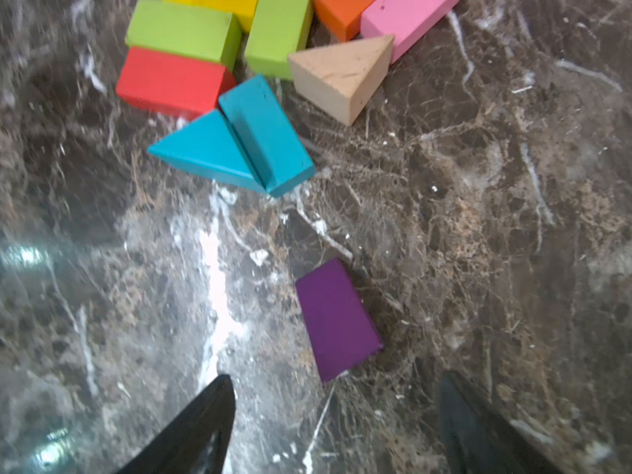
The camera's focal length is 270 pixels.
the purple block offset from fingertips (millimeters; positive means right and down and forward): -1, -2, +30
